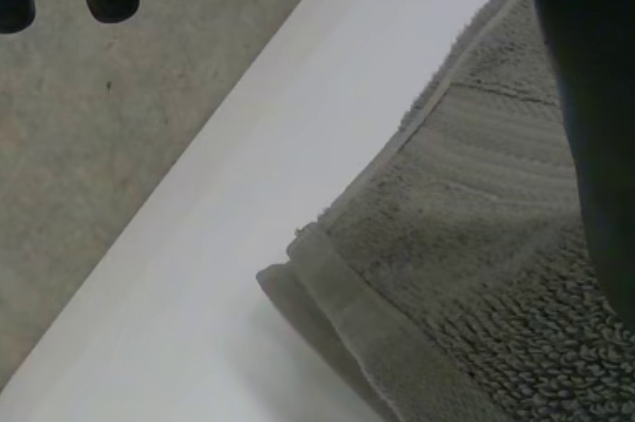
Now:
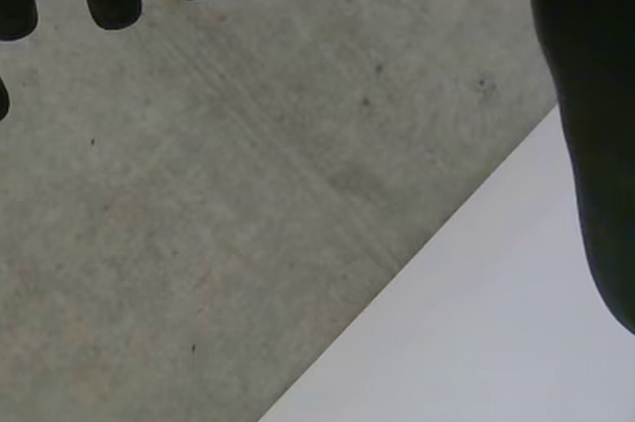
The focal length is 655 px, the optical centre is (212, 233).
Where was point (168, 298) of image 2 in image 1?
[75, 34]
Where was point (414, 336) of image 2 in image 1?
[326, 26]
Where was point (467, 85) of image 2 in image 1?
out of view
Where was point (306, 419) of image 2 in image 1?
[227, 129]
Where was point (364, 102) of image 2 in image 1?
out of view
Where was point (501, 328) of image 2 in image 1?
out of view
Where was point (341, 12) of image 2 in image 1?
out of view
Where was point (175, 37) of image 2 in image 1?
out of view
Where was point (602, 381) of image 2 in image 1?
out of view
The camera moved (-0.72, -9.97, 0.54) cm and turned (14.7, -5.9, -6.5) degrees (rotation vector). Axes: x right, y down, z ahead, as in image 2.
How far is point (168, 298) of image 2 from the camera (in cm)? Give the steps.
Same point in image 1: (75, 34)
Lens distortion: small
With the camera's turn undone = (75, 34) rotated by (-14.7, 5.9, 6.5) degrees = (162, 200)
Shift in y = 200 - 298 = -98 px
Pixels from centre = 200 - 233 = -33 px
Depth = (focal length * move down - pixels from centre * move ahead) / shift = (655 * (-9.97) - (-33) * 0.54) / (-98) = (-6530.35 - (-17.82)) / (-98) = -6512.53 / (-98) = 66.5 cm
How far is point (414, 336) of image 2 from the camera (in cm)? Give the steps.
Same point in image 1: (326, 26)
Lens distortion: small
With the camera's turn undone = (326, 26) rotated by (-14.7, 5.9, 6.5) degrees = (404, 215)
Shift in y = 215 - 336 = -121 px
Pixels from centre = 215 - 233 = -18 px
Depth = (focal length * move down - pixels from centre * move ahead) / shift = (655 * (-9.97) - (-18) * 0.54) / (-121) = (-6530.35 - (-9.72)) / (-121) = -6520.63 / (-121) = 53.9 cm
